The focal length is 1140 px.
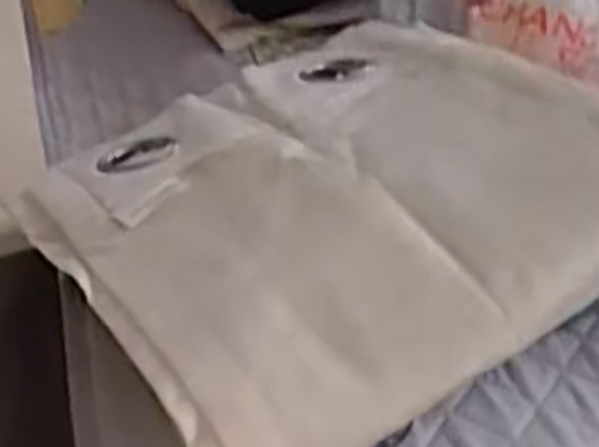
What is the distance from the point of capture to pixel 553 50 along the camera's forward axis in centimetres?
86.7

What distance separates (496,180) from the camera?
2.260 feet

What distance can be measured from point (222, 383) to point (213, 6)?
0.52m

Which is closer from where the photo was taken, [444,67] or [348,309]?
[348,309]

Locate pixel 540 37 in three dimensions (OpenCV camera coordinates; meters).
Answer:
(0.181, -0.140, 0.854)

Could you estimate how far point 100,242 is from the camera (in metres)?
0.67

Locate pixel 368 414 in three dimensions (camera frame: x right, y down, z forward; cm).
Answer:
(3.3, 9.1, 55.3)

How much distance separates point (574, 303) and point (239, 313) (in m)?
0.18

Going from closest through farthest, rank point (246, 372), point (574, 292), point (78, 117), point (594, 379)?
point (246, 372) → point (574, 292) → point (594, 379) → point (78, 117)

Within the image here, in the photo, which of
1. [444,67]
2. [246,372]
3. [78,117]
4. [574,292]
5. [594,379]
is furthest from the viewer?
[78,117]

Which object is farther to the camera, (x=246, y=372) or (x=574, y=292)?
(x=574, y=292)

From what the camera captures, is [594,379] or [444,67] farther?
[444,67]

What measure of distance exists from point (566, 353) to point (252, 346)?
9.07 inches

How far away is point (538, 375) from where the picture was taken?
2.220 feet

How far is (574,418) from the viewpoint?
2.154 ft

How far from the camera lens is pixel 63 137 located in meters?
0.92

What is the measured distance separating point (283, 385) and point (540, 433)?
171mm

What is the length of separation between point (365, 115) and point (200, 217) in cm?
15.6

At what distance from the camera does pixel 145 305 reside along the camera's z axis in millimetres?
579

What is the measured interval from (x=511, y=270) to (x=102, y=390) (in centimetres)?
22.4

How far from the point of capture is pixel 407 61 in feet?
2.56

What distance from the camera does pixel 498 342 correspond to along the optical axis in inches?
22.58

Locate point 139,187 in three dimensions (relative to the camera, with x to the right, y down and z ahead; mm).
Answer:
(-100, -23, 714)
